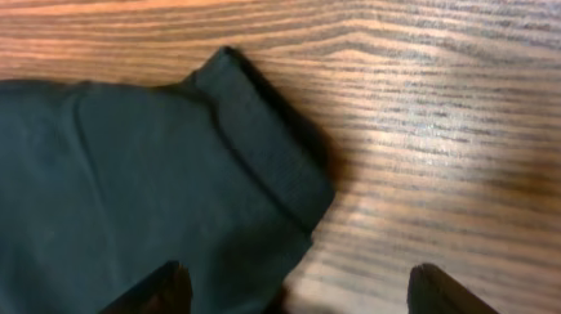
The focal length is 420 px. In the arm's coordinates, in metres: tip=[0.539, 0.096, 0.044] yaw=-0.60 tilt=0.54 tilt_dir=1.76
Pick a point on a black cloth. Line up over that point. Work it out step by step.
Black cloth: at (67, 184)
Where the gripper would land: (356, 228)
Offset right in the image ≈ -0.138 m
Offset up in the image ≈ 0.004 m
Image right, in the arm's axes = (cos(yaw), sin(yaw)) = (cos(-0.60), sin(-0.60)) = (0.825, -0.565)
Image up, in the arm's axes = (-sin(yaw), cos(yaw)) = (0.565, 0.825)
Move = offset right × image right + offset up × image up = -0.138 × (0.825, -0.565) + 0.004 × (0.565, 0.825) = (-0.112, 0.081) m
New position = tip + move = (0.539, 0.096) + (-0.112, 0.081) = (0.427, 0.177) m
Length of the move = √((-0.112)² + 0.081²) = 0.138 m
Lined up already (within 0.02 m)? 0.138 ≥ 0.02, so no
